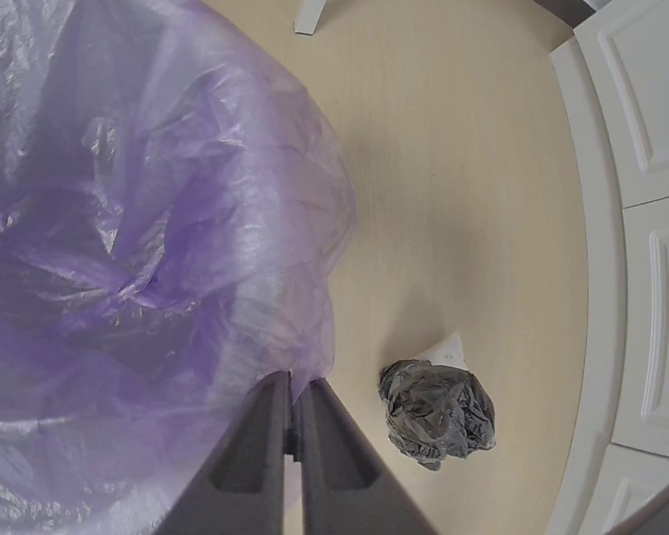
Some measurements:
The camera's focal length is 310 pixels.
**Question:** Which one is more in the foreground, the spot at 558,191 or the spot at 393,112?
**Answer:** the spot at 393,112

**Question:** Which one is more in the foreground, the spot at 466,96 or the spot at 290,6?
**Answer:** the spot at 290,6

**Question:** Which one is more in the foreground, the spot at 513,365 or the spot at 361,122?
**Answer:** the spot at 361,122

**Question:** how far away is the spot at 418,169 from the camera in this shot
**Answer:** 39.0 cm

